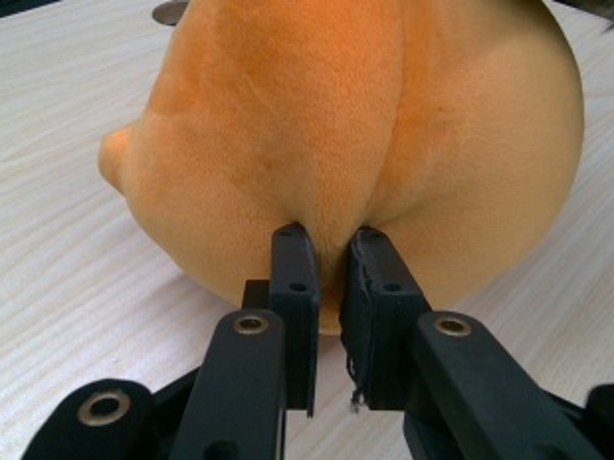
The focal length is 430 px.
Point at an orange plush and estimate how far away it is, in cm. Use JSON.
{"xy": [345, 114], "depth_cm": 11.0}
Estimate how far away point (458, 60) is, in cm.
11.6
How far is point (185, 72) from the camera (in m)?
0.106
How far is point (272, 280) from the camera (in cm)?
8.2
